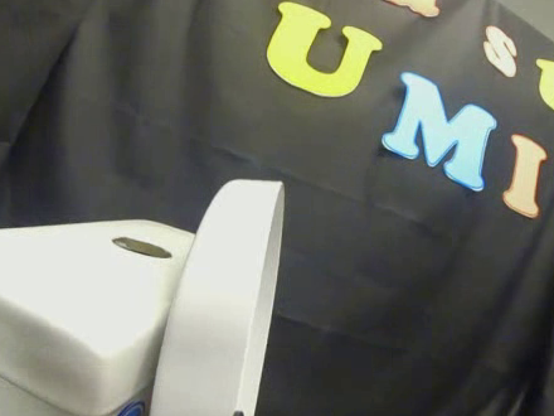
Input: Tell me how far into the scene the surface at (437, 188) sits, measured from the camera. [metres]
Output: Around 1.087 m.
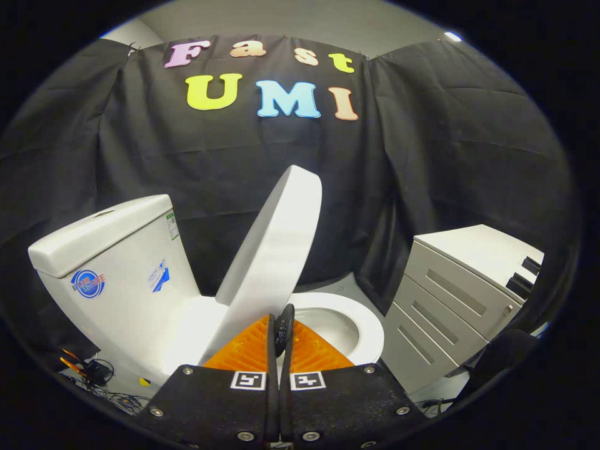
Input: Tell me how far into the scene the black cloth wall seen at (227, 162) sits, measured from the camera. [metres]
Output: Around 0.871 m.
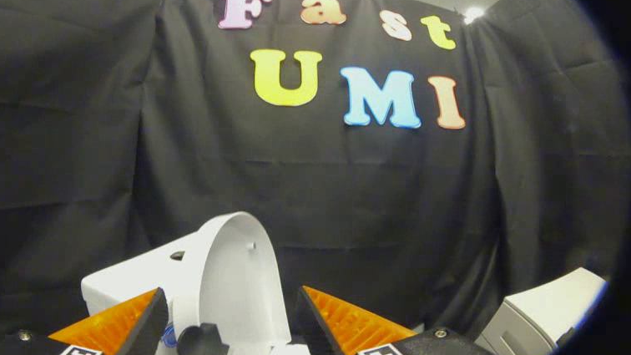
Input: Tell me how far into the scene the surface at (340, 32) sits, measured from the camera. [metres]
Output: Around 1.198 m.
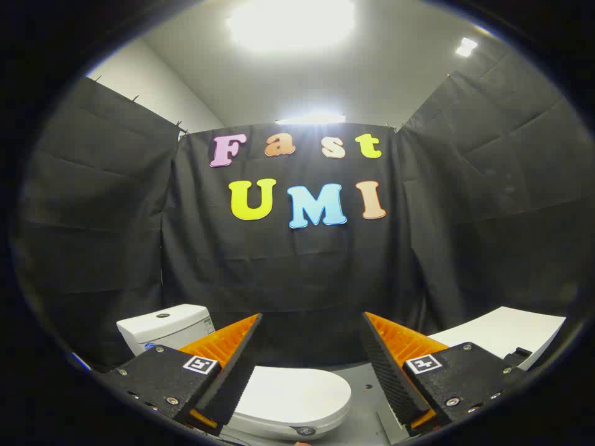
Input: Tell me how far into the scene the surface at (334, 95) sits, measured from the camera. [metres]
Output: Around 2.376 m.
